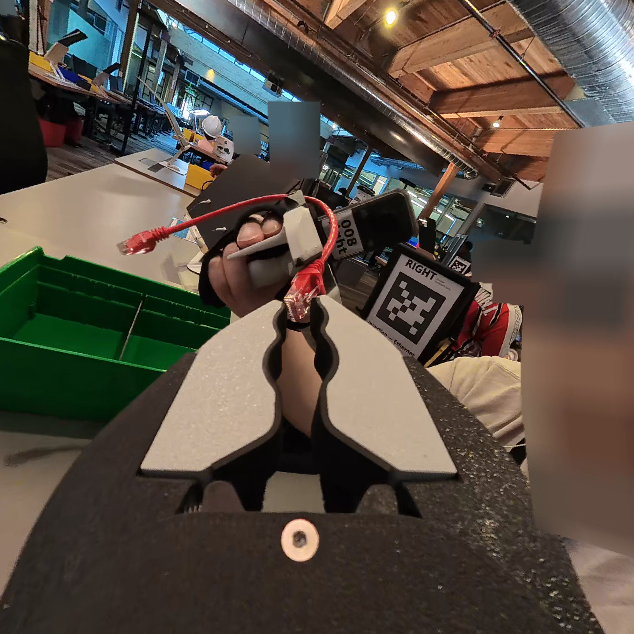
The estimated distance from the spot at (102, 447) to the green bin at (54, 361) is 30.7 cm.
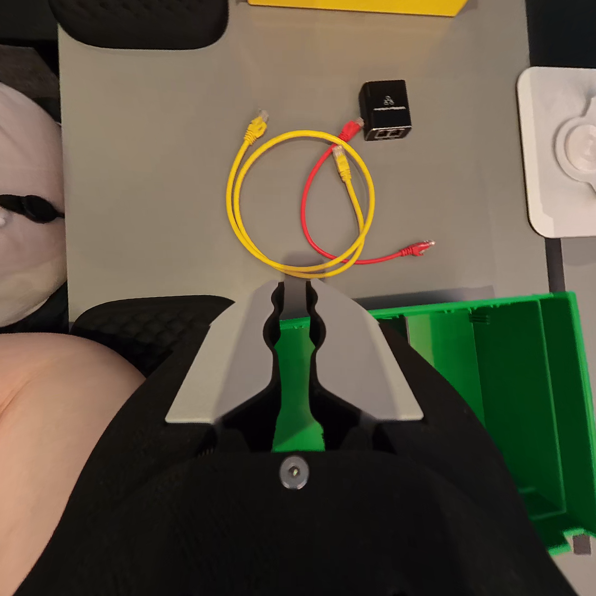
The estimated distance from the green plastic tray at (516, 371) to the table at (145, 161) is 46.4 cm.
